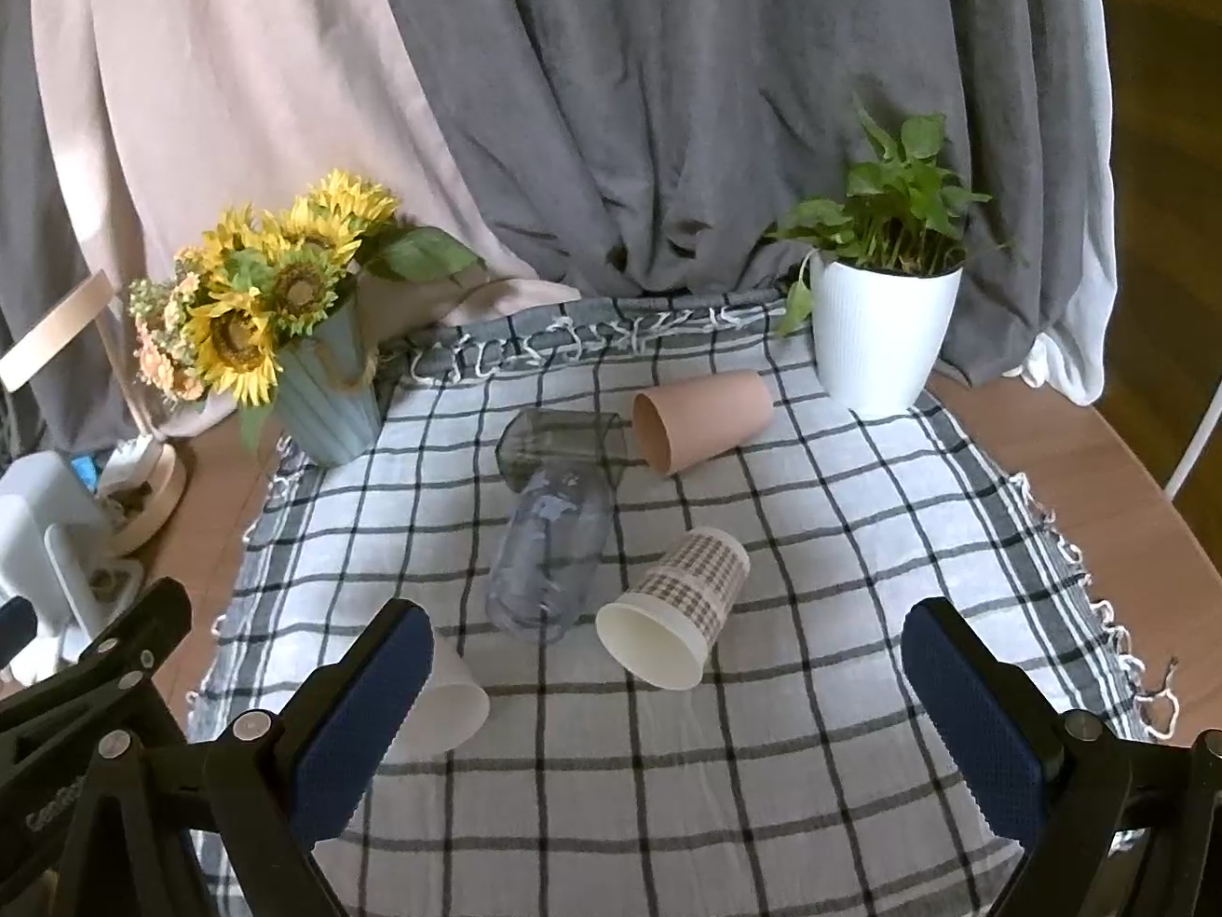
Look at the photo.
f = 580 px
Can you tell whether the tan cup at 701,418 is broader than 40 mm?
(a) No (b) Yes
b
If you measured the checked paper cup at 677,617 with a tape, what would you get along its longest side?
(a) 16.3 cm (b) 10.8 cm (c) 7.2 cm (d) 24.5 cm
b
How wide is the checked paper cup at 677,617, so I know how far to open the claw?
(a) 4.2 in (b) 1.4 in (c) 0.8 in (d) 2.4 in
d
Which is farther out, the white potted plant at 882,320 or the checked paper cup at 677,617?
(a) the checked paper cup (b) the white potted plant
b
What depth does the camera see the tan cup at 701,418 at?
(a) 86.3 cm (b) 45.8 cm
b
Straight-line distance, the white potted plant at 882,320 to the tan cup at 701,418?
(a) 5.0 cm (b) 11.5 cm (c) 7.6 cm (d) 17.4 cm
d
